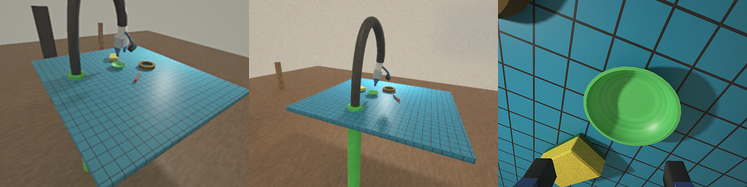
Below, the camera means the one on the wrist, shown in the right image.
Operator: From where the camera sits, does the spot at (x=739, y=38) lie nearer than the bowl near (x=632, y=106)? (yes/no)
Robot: yes
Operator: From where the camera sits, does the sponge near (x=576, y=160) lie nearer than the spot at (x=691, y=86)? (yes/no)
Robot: no
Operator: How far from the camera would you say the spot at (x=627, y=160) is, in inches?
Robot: Roughly 9.0 inches.
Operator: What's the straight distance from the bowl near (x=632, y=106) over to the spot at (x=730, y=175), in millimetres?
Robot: I'd say 162 millimetres.
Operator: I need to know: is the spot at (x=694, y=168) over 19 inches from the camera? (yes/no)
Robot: no
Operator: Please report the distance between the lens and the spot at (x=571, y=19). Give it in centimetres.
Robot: That's 13.8 centimetres.
